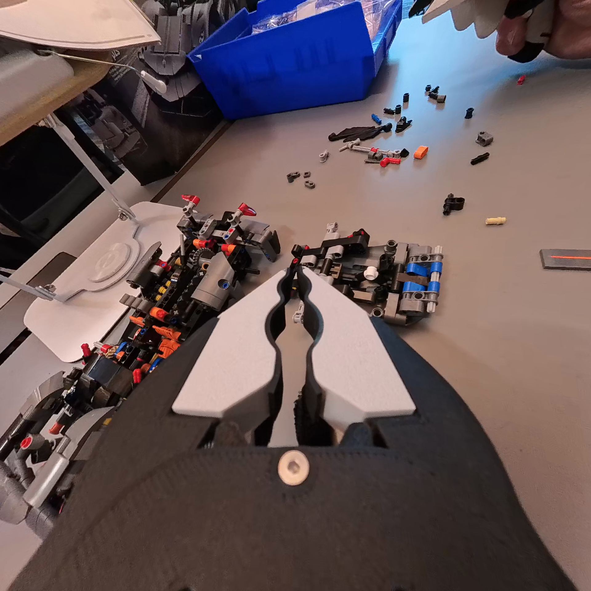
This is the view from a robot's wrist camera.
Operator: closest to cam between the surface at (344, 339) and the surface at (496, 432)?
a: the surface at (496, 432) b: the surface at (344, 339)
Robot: b
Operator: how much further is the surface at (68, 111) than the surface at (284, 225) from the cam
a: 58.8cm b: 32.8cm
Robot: a
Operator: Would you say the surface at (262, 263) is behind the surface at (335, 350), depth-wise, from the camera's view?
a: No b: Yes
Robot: b
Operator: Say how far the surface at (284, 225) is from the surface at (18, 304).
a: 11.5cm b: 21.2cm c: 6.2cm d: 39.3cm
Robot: d
